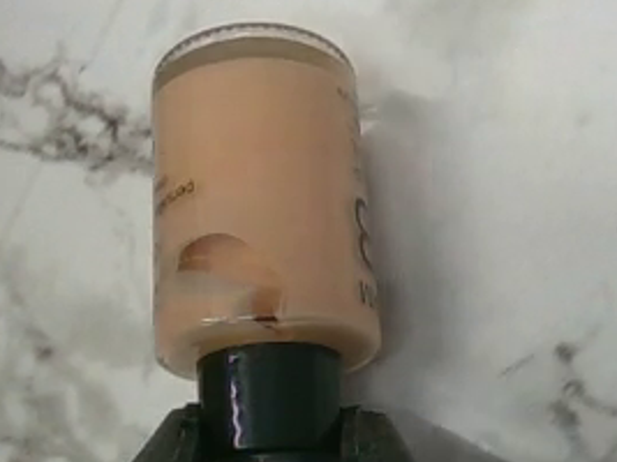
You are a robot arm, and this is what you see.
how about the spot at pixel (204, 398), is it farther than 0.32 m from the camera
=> no
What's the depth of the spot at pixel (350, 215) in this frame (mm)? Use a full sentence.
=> The distance from the camera to the spot at pixel (350, 215) is 144 mm.
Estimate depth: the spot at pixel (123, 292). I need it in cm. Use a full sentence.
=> The camera sees the spot at pixel (123, 292) at a depth of 19.1 cm.
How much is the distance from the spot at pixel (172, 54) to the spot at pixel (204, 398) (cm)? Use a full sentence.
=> The real-world distance between the spot at pixel (172, 54) and the spot at pixel (204, 398) is approximately 5.9 cm.
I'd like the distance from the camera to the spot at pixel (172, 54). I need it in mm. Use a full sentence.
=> The spot at pixel (172, 54) lies at roughly 156 mm from the camera.
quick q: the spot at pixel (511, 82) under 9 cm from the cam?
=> no
